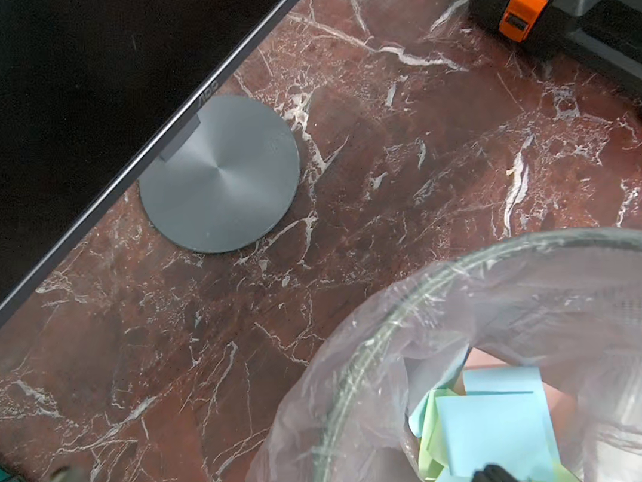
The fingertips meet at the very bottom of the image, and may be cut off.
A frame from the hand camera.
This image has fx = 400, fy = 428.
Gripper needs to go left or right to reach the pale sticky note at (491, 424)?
Right

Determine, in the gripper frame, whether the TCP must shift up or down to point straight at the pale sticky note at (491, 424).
Down

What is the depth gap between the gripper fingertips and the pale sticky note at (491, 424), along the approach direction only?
145 millimeters

